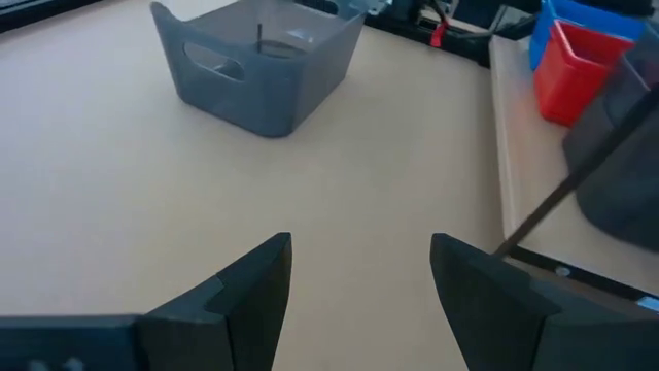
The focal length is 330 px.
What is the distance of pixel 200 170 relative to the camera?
263 millimetres

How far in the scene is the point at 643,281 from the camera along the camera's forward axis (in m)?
0.210

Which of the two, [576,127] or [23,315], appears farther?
[576,127]

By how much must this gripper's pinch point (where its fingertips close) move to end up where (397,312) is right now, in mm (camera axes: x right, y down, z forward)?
(32, 61, 105)

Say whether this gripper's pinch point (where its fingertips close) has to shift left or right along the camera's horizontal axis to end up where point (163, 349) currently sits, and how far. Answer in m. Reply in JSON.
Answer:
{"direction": "left", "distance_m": 0.030}

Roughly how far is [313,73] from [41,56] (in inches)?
10.79

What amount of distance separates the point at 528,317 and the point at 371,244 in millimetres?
186

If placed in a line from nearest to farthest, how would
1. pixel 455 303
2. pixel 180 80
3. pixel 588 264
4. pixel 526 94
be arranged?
1. pixel 455 303
2. pixel 588 264
3. pixel 180 80
4. pixel 526 94

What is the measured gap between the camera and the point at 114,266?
0.200m

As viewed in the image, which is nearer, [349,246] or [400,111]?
[349,246]

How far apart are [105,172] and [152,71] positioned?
0.146 m

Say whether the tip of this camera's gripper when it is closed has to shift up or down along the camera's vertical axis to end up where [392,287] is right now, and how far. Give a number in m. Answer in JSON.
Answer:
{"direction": "down", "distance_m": 0.048}

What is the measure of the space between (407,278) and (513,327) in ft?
0.560

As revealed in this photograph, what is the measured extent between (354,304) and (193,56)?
229 millimetres

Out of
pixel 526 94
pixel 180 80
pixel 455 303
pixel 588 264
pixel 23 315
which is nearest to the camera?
pixel 455 303

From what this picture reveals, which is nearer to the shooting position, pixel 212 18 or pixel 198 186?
pixel 198 186

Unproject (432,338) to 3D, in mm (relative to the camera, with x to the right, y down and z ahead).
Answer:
(63, 93, 207)

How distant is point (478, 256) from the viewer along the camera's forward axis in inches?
3.37

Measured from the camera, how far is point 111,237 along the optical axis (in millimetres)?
212

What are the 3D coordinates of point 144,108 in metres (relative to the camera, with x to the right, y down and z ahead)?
(-0.170, -0.073, 0.300)

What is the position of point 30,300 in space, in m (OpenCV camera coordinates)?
(-0.163, 0.060, 0.178)

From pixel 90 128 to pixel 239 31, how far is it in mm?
195

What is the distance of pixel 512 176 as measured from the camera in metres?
0.262

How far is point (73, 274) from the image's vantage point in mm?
192

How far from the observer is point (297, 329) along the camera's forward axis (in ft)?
0.643

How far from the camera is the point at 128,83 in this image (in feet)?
1.049

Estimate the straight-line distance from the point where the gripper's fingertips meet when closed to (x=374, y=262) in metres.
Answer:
0.132
